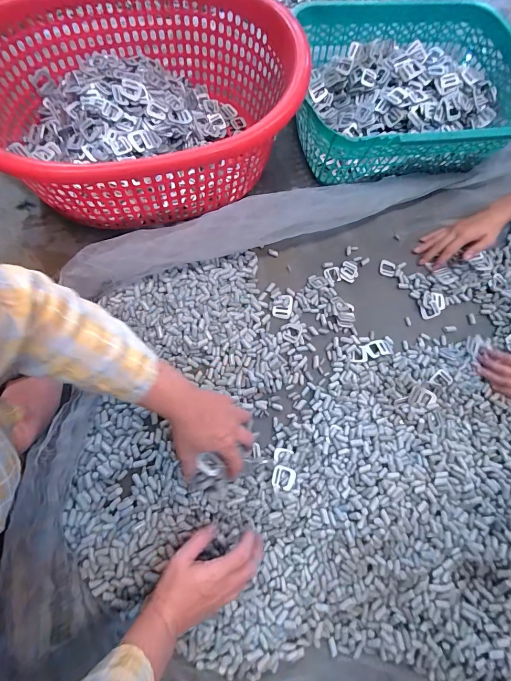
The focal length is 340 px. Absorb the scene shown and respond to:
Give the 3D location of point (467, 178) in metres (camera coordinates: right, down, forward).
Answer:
(0.434, -0.334, 0.662)

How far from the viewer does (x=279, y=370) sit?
0.572 m

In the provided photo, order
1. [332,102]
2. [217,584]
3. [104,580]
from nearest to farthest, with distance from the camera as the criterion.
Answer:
[217,584], [104,580], [332,102]

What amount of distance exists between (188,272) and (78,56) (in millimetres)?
441

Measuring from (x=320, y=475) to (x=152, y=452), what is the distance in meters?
0.252

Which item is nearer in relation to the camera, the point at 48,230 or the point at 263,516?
the point at 263,516

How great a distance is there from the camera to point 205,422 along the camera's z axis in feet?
1.405

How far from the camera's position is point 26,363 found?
1.097ft

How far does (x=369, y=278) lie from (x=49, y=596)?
0.651m

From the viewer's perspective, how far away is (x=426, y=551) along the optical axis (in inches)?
19.29

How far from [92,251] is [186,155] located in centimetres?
19.3

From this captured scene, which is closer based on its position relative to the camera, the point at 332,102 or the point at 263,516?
the point at 263,516

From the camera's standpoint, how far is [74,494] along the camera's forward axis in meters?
0.501

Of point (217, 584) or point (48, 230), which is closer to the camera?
point (217, 584)

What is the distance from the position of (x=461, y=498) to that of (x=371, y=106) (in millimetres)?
711

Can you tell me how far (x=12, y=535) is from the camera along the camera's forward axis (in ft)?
1.558

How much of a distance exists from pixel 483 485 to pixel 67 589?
0.588 meters

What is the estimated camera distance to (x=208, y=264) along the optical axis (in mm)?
597

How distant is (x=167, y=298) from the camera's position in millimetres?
562

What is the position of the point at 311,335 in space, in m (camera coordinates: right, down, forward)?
(0.098, -0.011, 0.597)

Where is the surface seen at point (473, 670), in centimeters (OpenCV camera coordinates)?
(29.0, 43.5, 48.6)

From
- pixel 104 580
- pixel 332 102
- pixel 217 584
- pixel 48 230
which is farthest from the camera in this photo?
pixel 332 102

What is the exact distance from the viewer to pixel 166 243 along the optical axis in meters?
0.523
